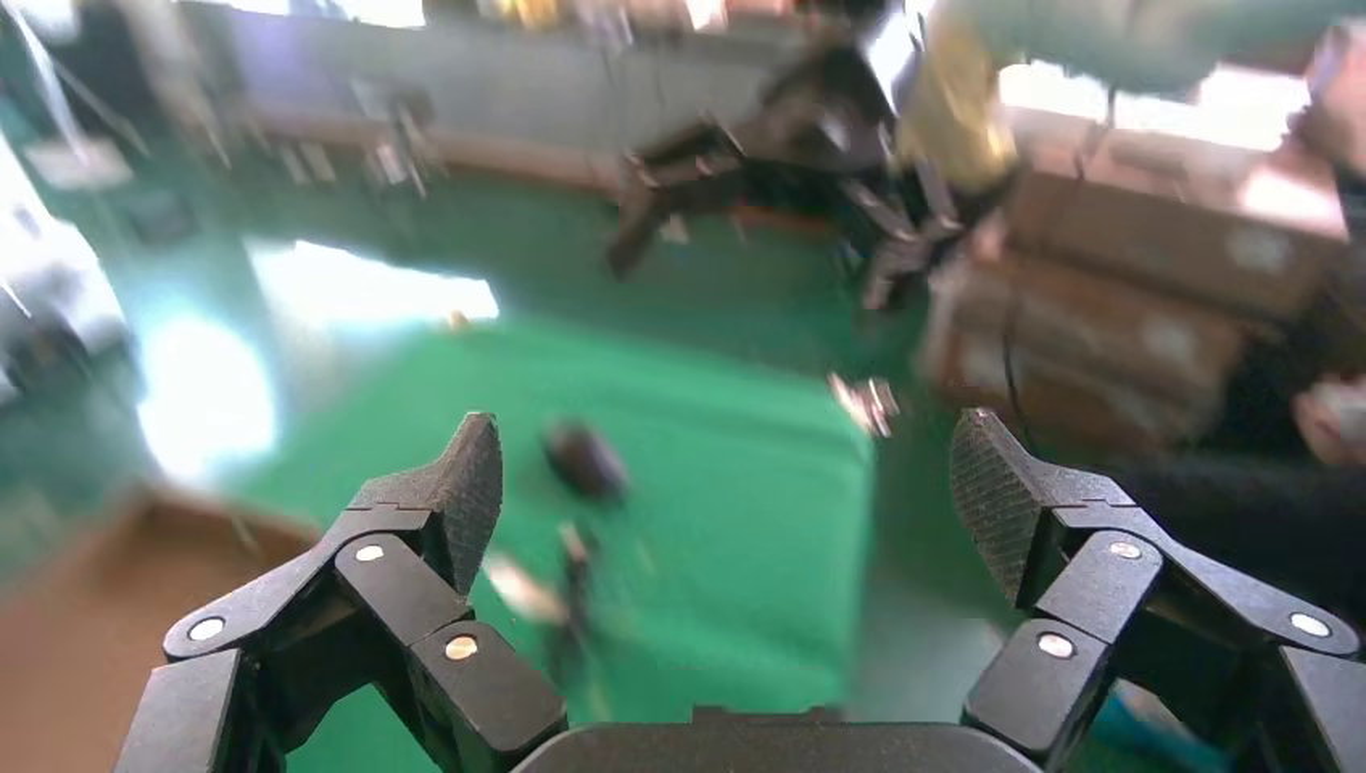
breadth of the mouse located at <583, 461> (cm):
4
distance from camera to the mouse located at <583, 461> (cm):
50
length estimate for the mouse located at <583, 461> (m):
0.07
